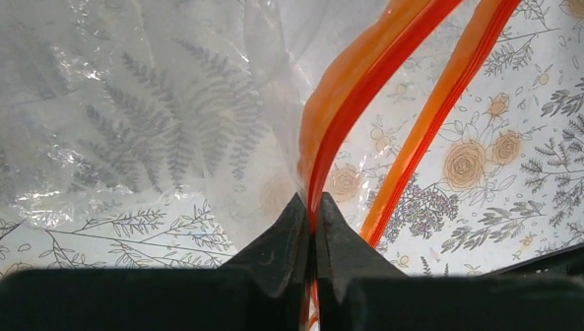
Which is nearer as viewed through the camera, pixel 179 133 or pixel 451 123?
pixel 179 133

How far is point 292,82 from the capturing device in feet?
0.933

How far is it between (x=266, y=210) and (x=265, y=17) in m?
0.130

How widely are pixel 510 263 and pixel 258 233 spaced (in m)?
0.239

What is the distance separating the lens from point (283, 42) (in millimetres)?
275

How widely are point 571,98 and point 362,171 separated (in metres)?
0.200

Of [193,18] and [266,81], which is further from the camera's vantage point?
[266,81]

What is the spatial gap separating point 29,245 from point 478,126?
323 mm

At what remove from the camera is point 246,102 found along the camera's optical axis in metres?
0.276

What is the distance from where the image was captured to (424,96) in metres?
0.307

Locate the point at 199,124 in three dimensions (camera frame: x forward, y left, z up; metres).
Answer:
(0.272, 0.058, 0.026)

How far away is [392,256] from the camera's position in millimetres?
340

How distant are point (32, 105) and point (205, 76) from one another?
0.097m

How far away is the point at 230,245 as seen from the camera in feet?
0.987

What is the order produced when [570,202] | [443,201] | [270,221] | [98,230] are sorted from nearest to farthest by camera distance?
[98,230] → [270,221] → [443,201] → [570,202]

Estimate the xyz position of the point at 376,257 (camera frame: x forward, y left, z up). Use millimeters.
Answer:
(89, -18, -19)

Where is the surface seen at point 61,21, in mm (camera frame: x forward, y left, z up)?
(237, 127, 80)

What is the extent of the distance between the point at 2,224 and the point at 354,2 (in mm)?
257

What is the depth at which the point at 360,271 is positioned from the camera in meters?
0.081

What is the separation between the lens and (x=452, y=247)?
35.4 centimetres

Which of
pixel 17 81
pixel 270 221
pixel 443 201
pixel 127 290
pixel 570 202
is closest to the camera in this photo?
pixel 127 290

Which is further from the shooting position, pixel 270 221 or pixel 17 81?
pixel 270 221

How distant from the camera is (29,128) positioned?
24.9 cm
